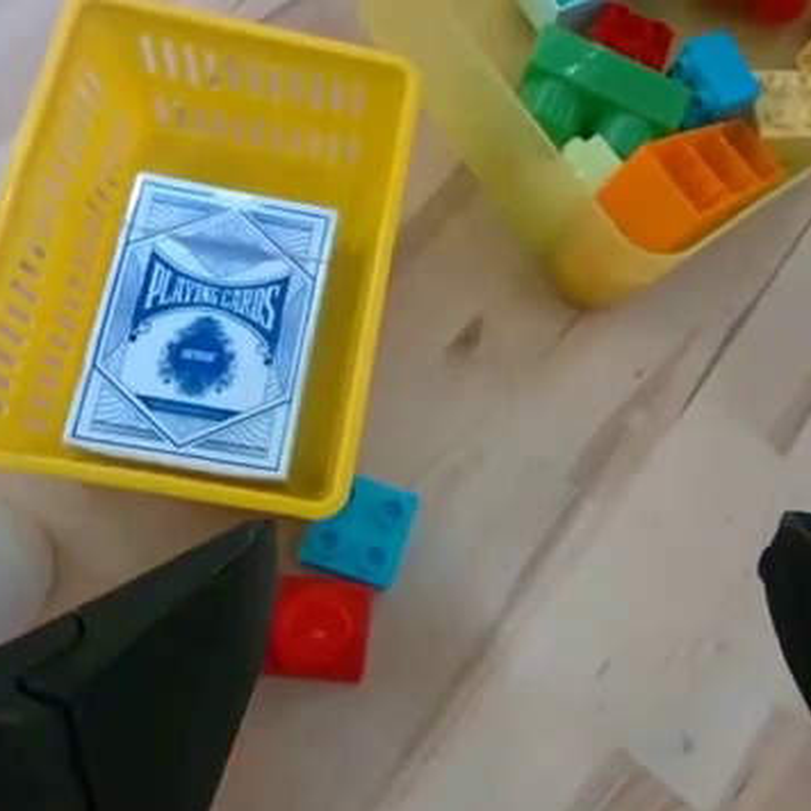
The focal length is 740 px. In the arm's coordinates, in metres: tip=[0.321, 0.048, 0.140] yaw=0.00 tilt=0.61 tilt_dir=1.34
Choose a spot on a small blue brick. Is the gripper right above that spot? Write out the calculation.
Small blue brick: pixel (351, 547)
Where the gripper would land: (413, 579)
Error right in the image ~ -0.022 m
Error up in the image ~ 0.009 m
Image right, in the arm's axes = (cos(yaw), sin(yaw)) = (cos(0.00), sin(0.00)) = (1.000, 0.000)
Image up, in the arm's axes = (-sin(yaw), cos(yaw)) = (0.000, 1.000)
Move = error right * image right + error up * image up = -0.022 * (1.000, 0.000) + 0.009 * (0.000, 1.000) = (-0.022, 0.009) m
Target = tip + move = (0.321, 0.048) + (-0.022, 0.009) = (0.299, 0.057) m
Length of the move = sqrt((-0.022)**2 + 0.009**2) = 0.024 m
Lined up (within 0.02 m)? 0.024 >= 0.02, so no
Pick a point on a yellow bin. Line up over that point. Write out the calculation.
Yellow bin: pixel (190, 94)
Where the gripper would land: (413, 579)
Error right in the image ~ -0.084 m
Error up in the image ~ 0.164 m
Image right, in the arm's axes = (cos(yaw), sin(yaw)) = (cos(0.00), sin(0.00)) = (1.000, 0.000)
Image up, in the arm's axes = (-sin(yaw), cos(yaw)) = (0.000, 1.000)
Move = error right * image right + error up * image up = -0.084 * (1.000, 0.000) + 0.164 * (0.000, 1.000) = (-0.084, 0.164) m
Target = tip + move = (0.321, 0.048) + (-0.084, 0.164) = (0.237, 0.212) m
Length of the move = sqrt((-0.084)**2 + 0.164**2) = 0.184 m
Lined up to begin with (within 0.02 m)? 0.184 >= 0.02, so no
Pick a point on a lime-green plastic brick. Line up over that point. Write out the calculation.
Lime-green plastic brick: pixel (591, 94)
Where the gripper would land: (413, 579)
Error right in the image ~ 0.062 m
Error up in the image ~ 0.179 m
Image right, in the arm's axes = (cos(yaw), sin(yaw)) = (cos(0.00), sin(0.00)) = (1.000, 0.000)
Image up, in the arm's axes = (-sin(yaw), cos(yaw)) = (0.000, 1.000)
Move = error right * image right + error up * image up = 0.062 * (1.000, 0.000) + 0.179 * (0.000, 1.000) = (0.062, 0.179) m
Target = tip + move = (0.321, 0.048) + (0.062, 0.179) = (0.383, 0.227) m
Length of the move = sqrt(0.062**2 + 0.179**2) = 0.189 m
Lined up to begin with (within 0.02 m)? 0.189 >= 0.02, so no
